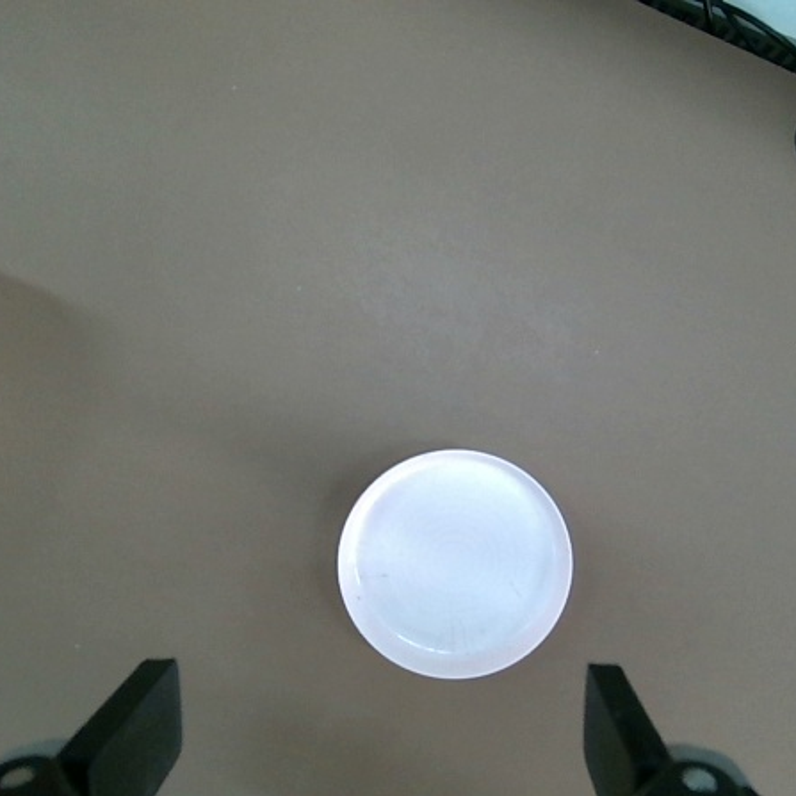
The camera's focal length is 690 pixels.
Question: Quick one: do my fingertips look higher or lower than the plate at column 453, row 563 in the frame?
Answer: The fingertips are lower in the frame.

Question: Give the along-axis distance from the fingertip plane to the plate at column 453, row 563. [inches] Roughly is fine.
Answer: 15 inches.

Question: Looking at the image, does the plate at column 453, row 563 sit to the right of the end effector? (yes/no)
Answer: Yes.

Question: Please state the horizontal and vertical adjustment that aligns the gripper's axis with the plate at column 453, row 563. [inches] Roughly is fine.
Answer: Right 1 inch, then down 4 inches.

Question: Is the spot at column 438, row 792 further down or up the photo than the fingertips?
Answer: In the photo, the spot at column 438, row 792 appears further down.

